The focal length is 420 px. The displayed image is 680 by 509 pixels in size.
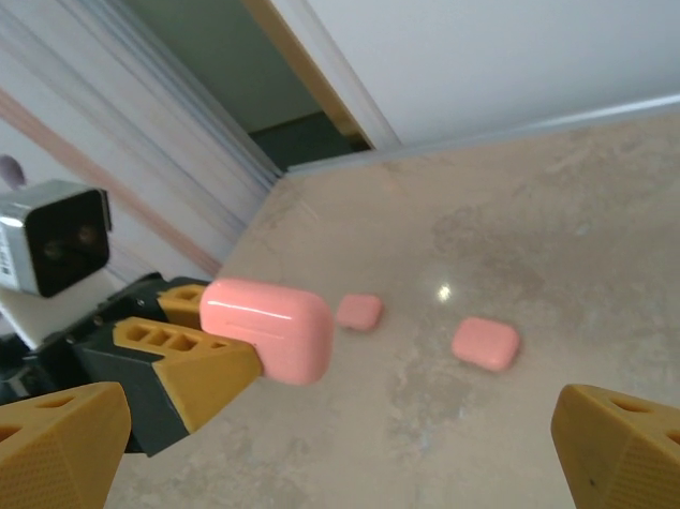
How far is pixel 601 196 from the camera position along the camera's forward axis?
1.415 feet

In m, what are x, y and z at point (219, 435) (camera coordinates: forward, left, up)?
(0.549, 0.157, -0.236)

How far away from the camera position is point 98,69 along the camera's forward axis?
0.73 m

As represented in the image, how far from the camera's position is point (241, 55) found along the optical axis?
297.1 cm

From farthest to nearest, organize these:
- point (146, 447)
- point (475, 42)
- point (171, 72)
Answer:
point (171, 72)
point (475, 42)
point (146, 447)

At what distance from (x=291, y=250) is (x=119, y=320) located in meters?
0.52

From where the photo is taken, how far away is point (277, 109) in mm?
3315

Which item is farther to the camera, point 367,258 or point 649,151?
point 367,258

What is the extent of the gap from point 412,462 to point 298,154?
2837 millimetres

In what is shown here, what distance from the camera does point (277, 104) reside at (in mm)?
3265

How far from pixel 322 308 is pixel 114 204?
0.71 m

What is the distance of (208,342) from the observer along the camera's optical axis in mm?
177

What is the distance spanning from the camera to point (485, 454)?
1.146 feet

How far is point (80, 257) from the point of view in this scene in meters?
0.19

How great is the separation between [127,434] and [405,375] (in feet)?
1.22

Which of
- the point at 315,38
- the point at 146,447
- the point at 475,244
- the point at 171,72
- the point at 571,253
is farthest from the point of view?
the point at 171,72

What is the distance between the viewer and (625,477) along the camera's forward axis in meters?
0.07

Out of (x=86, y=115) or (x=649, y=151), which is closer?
(x=649, y=151)

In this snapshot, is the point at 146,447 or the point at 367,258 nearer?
the point at 146,447

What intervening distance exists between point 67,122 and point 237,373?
723mm

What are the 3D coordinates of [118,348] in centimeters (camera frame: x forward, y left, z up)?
(17.3, 9.1, -3.9)

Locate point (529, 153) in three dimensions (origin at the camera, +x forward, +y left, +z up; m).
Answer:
(0.528, -0.237, 0.126)

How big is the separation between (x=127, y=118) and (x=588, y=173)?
2.443ft
